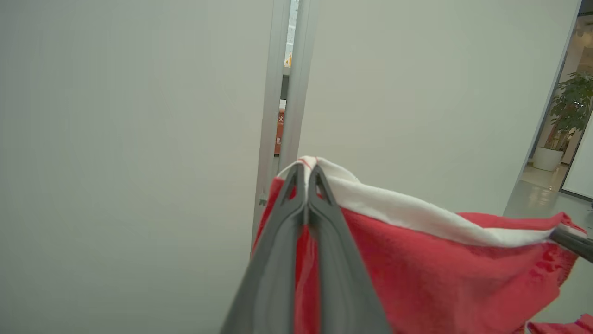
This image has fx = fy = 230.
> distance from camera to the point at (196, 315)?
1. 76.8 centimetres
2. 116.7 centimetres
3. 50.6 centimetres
3.
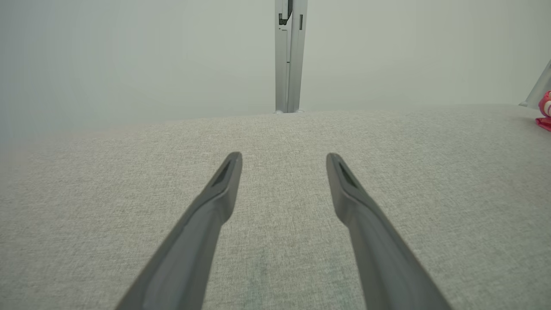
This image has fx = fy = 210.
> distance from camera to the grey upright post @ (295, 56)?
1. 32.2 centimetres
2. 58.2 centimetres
2.
